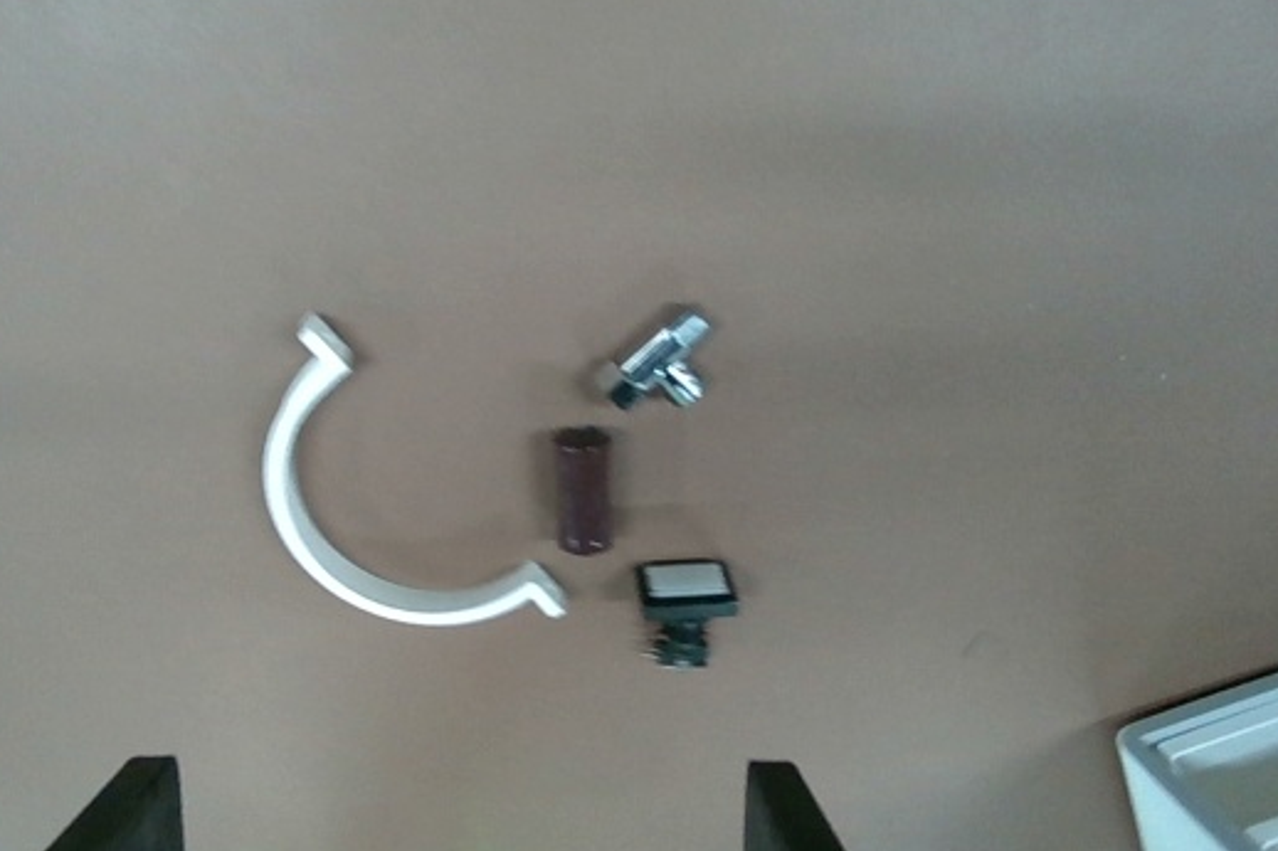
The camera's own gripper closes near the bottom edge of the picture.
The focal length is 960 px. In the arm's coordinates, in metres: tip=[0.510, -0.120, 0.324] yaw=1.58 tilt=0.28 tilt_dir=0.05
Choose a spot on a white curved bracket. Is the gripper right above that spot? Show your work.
White curved bracket: at (425, 608)
Where the gripper would land: (491, 339)
Offset right in the picture ≈ -0.040 m
Offset up in the picture ≈ -0.144 m
Picture right, in the arm's axes = (cos(yaw), sin(yaw)) = (cos(1.58), sin(1.58)) = (-0.009, 1.000)
Picture up, in the arm's axes = (-sin(yaw), cos(yaw)) = (-1.000, -0.009)
Move = offset right * picture right + offset up * picture up = -0.040 * (-0.009, 1.000) + (-0.144) * (-1.000, -0.009) = (0.144, -0.039) m
Goal = tip + move = (0.510, -0.120) + (0.144, -0.039) = (0.654, -0.159) m
Distance to move = sqrt(0.144^2 + (-0.039)^2) = 0.149 m
Lined up (within 0.02 m)? 0.149 >= 0.02, so no
